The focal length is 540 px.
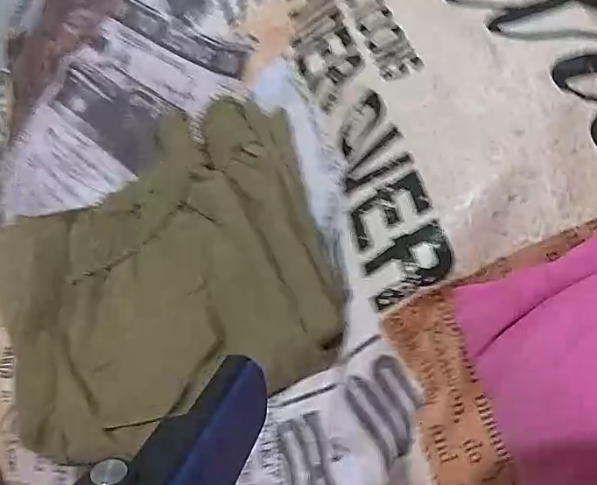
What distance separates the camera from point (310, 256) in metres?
0.268

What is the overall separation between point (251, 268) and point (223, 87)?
205 mm

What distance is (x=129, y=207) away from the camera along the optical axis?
382 millimetres

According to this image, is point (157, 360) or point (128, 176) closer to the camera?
point (157, 360)

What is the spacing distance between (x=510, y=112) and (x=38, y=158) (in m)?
0.431

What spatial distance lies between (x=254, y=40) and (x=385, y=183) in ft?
0.734

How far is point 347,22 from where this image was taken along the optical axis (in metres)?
0.328

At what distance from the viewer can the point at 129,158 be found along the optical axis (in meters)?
0.449

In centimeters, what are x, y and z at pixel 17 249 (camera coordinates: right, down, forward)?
(-22.7, 0.8, 38.6)

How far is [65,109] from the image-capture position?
0.478 meters

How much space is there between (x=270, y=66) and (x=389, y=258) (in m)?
0.197

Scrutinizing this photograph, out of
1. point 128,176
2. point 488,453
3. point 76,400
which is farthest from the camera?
point 128,176

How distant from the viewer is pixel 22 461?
1.087 ft

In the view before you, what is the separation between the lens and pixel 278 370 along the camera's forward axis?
10.17 inches

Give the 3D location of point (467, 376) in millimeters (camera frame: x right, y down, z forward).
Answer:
(67, 56, 209)

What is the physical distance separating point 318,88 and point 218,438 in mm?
263

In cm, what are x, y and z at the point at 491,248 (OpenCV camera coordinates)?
(8.2, 0.3, 21.9)

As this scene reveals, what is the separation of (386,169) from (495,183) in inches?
2.24

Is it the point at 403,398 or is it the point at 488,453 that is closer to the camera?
the point at 488,453

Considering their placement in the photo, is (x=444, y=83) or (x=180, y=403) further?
(x=180, y=403)

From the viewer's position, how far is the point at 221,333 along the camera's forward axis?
283 millimetres

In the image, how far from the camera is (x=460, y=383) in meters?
0.209

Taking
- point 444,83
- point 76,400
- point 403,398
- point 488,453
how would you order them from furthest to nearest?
point 76,400, point 444,83, point 403,398, point 488,453
